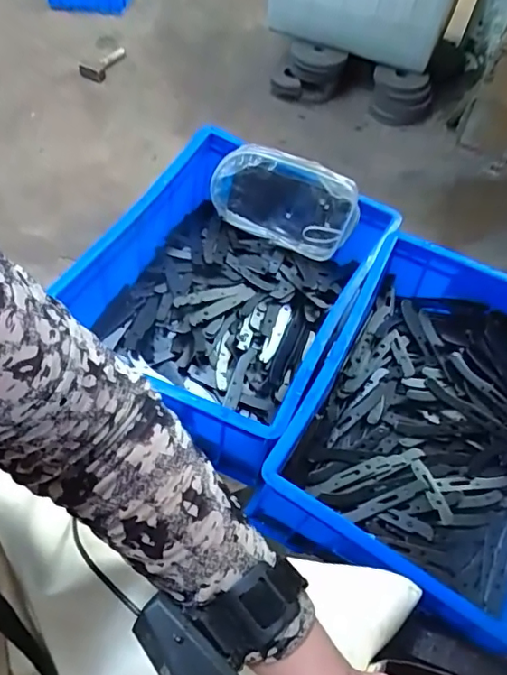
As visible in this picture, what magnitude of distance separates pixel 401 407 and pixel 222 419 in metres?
0.251

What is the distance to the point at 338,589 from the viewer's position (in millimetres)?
440

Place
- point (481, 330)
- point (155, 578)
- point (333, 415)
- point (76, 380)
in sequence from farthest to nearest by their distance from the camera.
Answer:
1. point (481, 330)
2. point (333, 415)
3. point (155, 578)
4. point (76, 380)

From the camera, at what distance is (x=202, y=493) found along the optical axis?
296 millimetres

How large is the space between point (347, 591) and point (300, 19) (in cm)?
257.4

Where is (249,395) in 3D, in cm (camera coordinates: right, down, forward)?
(-0.5, 7.2, 63.6)

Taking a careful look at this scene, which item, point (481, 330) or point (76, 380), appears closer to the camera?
point (76, 380)

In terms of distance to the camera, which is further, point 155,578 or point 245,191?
point 245,191

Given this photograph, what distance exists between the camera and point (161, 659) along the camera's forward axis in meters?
0.274

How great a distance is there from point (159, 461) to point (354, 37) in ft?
8.367

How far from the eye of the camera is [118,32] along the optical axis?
2152mm

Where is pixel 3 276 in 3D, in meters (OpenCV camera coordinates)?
(-0.114, -0.027, 0.245)

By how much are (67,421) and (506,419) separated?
0.550 m

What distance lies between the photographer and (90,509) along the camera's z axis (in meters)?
0.295

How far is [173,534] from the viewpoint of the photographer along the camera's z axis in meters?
0.287

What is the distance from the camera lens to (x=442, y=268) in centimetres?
71.7

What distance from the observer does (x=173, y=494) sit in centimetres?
28.8

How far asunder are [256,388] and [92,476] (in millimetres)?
371

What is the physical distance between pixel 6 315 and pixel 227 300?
46.6 centimetres

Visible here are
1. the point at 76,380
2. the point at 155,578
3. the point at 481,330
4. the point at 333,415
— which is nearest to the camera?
the point at 76,380

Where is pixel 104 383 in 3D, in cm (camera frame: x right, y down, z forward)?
(-8.0, 2.6, 28.5)

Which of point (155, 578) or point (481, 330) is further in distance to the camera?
point (481, 330)

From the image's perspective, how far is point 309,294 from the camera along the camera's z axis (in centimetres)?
73.1
